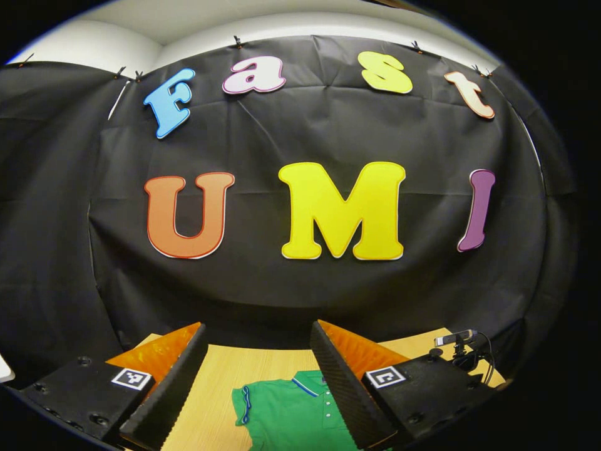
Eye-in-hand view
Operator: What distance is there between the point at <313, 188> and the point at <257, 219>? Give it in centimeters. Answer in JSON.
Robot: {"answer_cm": 16.4}
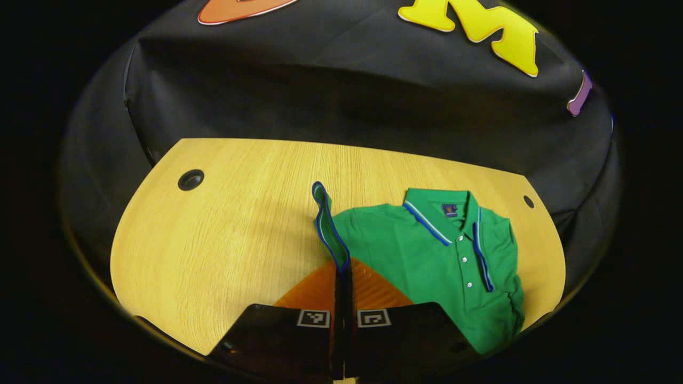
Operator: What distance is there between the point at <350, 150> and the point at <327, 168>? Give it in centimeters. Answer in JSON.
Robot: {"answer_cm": 7.1}
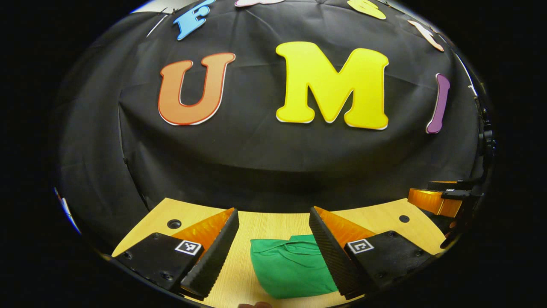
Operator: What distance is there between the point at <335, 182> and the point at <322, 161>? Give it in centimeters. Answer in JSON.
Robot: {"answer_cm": 10.3}
